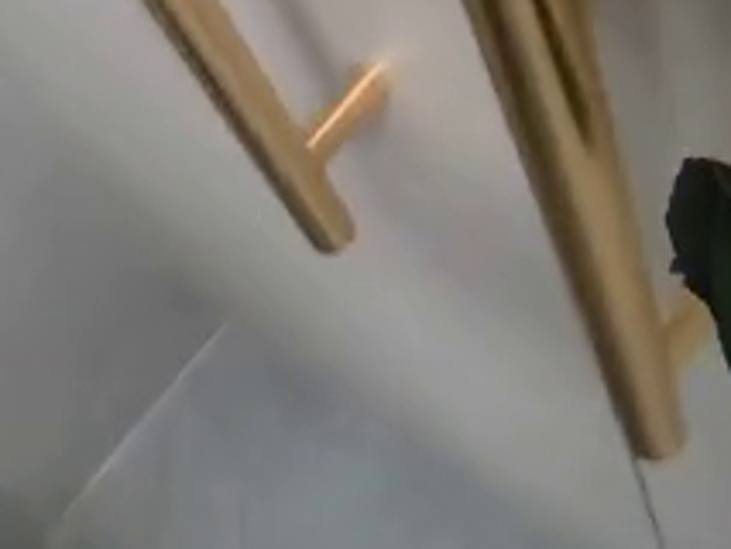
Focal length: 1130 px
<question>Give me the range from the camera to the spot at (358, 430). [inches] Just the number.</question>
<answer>33.5</answer>
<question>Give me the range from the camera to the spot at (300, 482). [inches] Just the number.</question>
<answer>33.2</answer>
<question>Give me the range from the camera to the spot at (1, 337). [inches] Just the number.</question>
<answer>29.4</answer>
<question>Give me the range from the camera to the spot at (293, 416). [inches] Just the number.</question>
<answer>34.2</answer>
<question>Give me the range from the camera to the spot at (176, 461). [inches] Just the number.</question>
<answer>34.8</answer>
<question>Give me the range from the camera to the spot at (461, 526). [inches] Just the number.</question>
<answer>31.2</answer>
